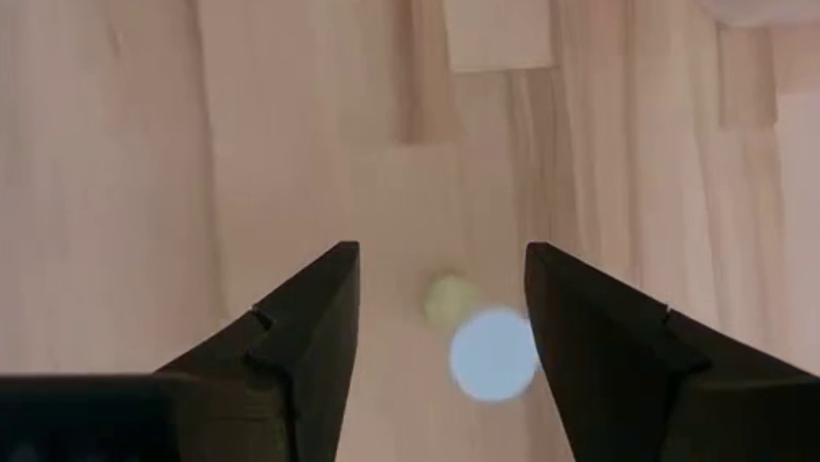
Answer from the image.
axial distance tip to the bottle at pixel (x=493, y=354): 2.7 cm
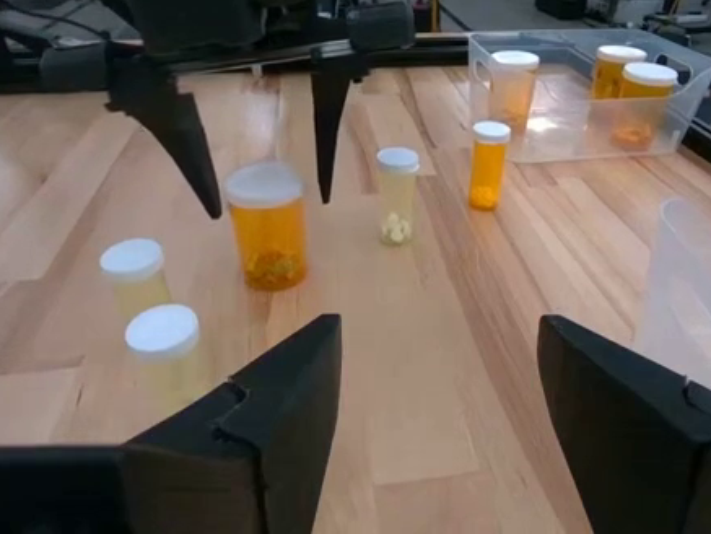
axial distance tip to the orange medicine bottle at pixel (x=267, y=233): 18.7 cm
